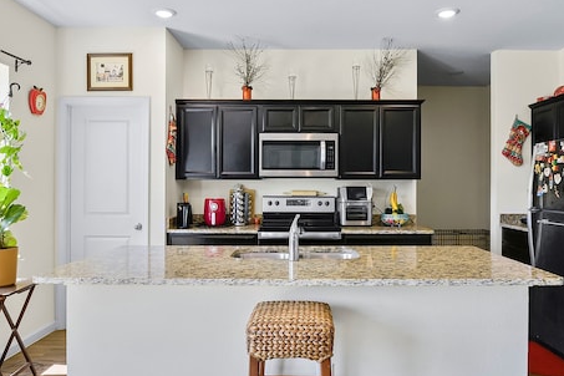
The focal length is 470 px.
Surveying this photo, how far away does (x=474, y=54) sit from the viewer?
4.44m

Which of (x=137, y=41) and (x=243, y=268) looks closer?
(x=243, y=268)

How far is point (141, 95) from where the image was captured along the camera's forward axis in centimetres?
393

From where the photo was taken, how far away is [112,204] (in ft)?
13.0

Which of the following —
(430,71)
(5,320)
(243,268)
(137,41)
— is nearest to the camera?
(243,268)

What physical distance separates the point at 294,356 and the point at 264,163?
2593 millimetres

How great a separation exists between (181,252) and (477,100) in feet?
15.2

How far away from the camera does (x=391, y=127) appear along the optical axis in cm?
424

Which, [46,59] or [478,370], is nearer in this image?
[478,370]

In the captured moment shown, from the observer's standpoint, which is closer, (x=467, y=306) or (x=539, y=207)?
(x=467, y=306)

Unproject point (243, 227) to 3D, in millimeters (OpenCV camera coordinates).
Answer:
(-341, 347, 4164)

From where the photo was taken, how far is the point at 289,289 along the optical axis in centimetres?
216

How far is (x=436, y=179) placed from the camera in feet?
19.0

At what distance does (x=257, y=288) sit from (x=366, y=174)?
2357mm

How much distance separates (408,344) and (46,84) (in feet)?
11.0

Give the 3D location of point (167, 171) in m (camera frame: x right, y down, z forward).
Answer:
(-0.97, -0.14, 4.00)

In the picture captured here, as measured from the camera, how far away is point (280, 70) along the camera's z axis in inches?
176

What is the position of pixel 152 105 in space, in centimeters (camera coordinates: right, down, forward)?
(-108, -70, 393)

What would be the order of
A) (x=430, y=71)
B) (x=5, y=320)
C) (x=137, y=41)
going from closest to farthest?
(x=5, y=320) → (x=137, y=41) → (x=430, y=71)

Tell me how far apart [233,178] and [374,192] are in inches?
54.2

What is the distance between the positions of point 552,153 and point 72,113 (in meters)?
3.83

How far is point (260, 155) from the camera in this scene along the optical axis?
4220mm

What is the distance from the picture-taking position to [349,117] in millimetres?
4246
